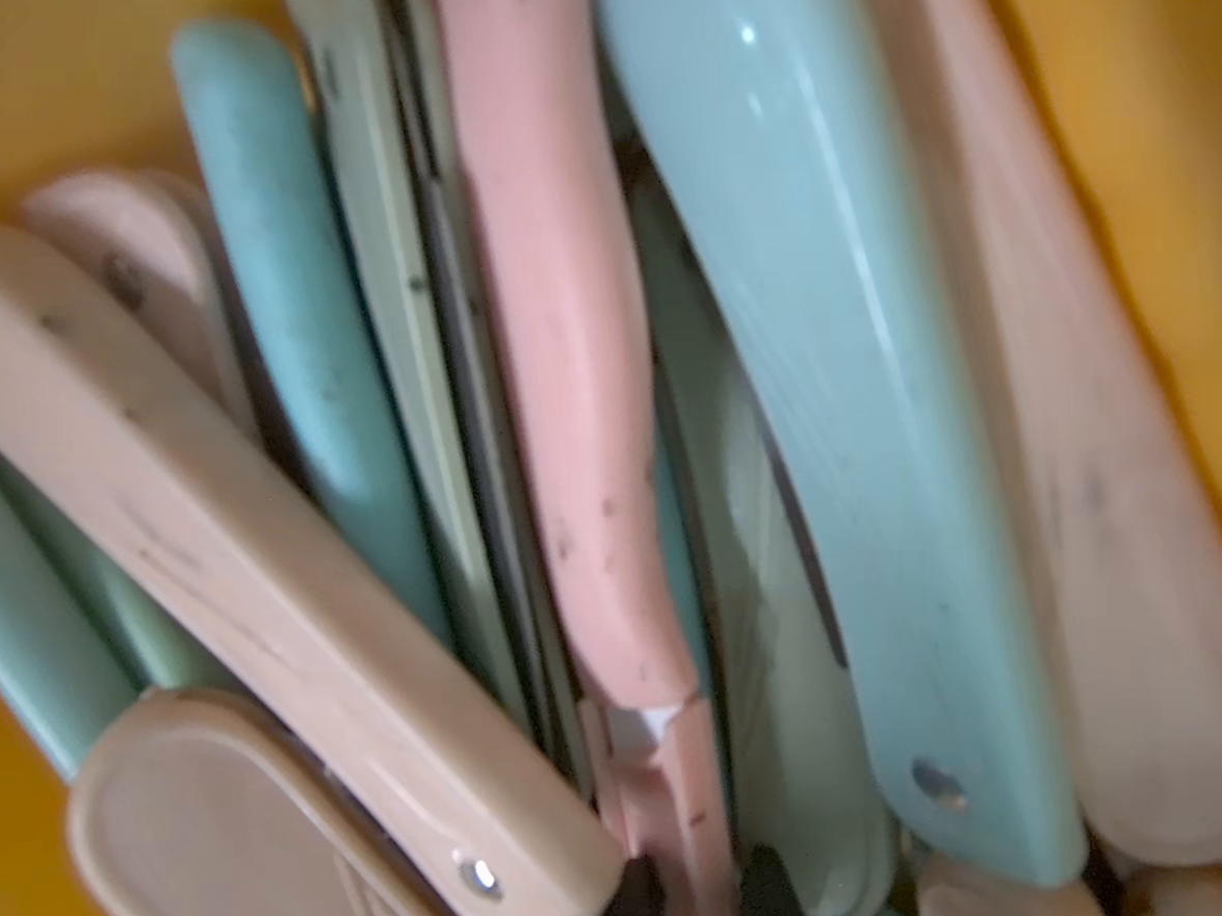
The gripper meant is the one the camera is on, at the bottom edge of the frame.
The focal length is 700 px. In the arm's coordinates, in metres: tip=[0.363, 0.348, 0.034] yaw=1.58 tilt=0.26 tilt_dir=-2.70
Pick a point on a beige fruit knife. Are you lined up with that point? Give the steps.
Beige fruit knife: pixel (35, 359)
Going straight down, the gripper lands at: (692, 896)
Offset right in the picture ≈ -0.063 m
Offset up in the picture ≈ 0.068 m
Picture right, in the arm's axes = (cos(yaw), sin(yaw)) = (cos(1.58), sin(1.58)) = (-0.009, 1.000)
Picture up, in the arm's axes = (-sin(yaw), cos(yaw)) = (-1.000, -0.009)
Move = offset right · picture right + offset up · picture up = -0.063 · (-0.009, 1.000) + 0.068 · (-1.000, -0.009) = (-0.067, -0.064) m
Target = tip + move = (0.363, 0.348) + (-0.067, -0.064) = (0.296, 0.284) m
Distance to move = √((-0.067)² + (-0.064)²) = 0.093 m
Lined up (within 0.02 m)? 0.093 ≥ 0.02, so no
